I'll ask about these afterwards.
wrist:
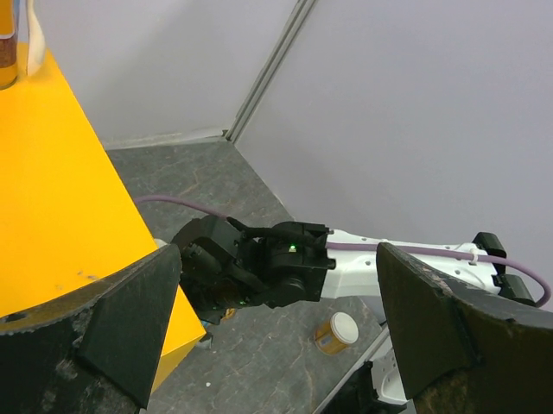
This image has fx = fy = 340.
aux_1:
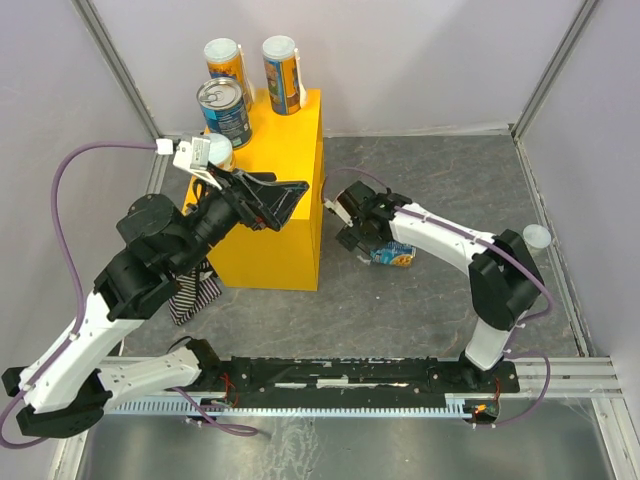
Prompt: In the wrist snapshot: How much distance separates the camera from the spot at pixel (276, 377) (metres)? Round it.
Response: 0.62 m

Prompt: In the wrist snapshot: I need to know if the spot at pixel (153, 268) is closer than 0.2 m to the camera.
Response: yes

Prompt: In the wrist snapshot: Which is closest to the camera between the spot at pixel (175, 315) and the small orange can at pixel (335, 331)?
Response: the spot at pixel (175, 315)

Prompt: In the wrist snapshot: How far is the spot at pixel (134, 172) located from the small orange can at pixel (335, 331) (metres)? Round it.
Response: 0.56 m

